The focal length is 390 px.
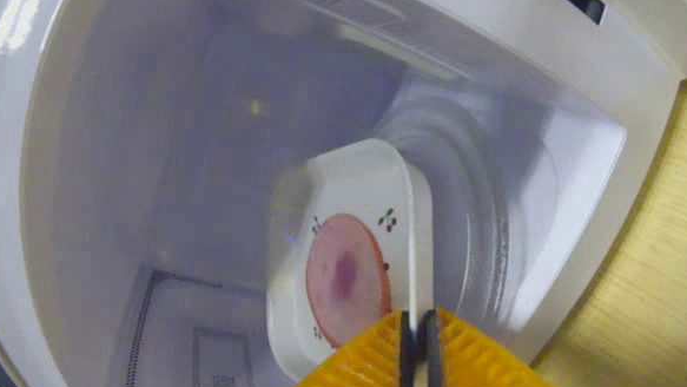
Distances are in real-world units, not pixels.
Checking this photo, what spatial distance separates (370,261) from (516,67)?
119 millimetres

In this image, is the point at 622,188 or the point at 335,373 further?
the point at 622,188

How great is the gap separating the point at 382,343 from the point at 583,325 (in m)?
0.111

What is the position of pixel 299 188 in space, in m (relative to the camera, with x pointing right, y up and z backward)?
(-0.027, 0.003, -0.233)

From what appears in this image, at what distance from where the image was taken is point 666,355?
0.338 ft

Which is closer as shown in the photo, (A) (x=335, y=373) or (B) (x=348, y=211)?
(A) (x=335, y=373)

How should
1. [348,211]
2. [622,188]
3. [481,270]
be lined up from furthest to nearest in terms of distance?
1. [348,211]
2. [481,270]
3. [622,188]

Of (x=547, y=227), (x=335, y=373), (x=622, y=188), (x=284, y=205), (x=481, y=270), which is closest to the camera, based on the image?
(x=335, y=373)

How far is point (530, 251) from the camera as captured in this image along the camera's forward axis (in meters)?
0.147

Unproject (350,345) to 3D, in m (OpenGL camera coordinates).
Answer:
(0.001, -0.058, -0.118)

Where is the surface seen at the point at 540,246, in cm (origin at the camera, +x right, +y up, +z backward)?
(8.2, -2.7, -14.3)

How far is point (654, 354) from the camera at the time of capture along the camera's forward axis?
109mm

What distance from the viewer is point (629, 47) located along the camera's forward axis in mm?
98

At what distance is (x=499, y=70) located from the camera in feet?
0.407

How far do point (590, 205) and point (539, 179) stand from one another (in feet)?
0.102

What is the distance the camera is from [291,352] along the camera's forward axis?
0.214 meters

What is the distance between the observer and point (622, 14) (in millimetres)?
92

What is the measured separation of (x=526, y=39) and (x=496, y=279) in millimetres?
120

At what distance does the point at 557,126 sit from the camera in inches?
5.58

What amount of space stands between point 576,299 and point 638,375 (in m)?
0.055

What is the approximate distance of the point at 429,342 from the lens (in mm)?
114

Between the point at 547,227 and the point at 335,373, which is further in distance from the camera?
the point at 547,227

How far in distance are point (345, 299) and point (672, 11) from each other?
0.204 m
